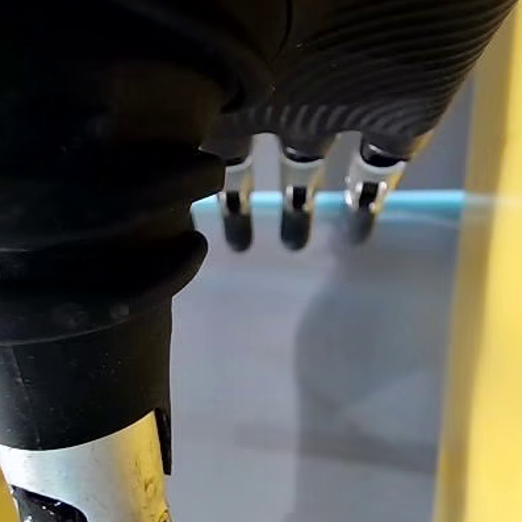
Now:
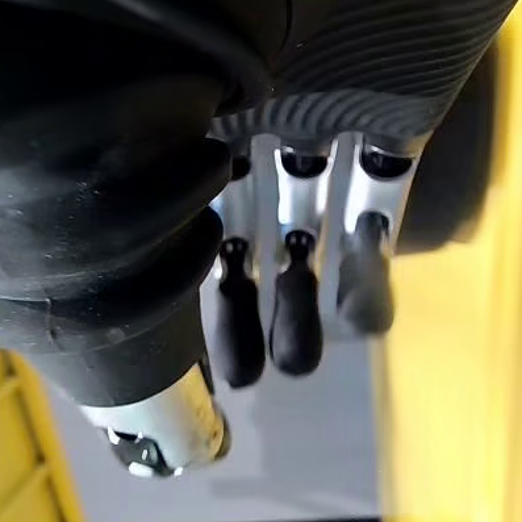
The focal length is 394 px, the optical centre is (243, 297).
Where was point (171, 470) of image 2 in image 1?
on the gripper
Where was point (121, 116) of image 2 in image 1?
on the gripper
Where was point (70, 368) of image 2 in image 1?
on the gripper
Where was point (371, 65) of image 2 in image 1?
on the gripper
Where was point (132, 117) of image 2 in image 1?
on the gripper
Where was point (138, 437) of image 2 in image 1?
on the gripper
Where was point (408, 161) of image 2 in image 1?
on the gripper
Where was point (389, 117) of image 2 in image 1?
on the gripper
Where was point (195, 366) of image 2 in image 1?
on the gripper
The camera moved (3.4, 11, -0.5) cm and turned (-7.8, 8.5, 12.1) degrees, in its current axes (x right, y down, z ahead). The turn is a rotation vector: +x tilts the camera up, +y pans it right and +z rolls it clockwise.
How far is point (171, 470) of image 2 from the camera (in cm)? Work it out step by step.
Match in image 1: it moves with the camera, so can't triangulate
Estimated depth ≈ 10.7 cm
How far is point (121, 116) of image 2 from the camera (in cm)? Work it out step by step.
Match in image 1: it moves with the camera, so can't triangulate
Estimated depth ≈ 5.1 cm
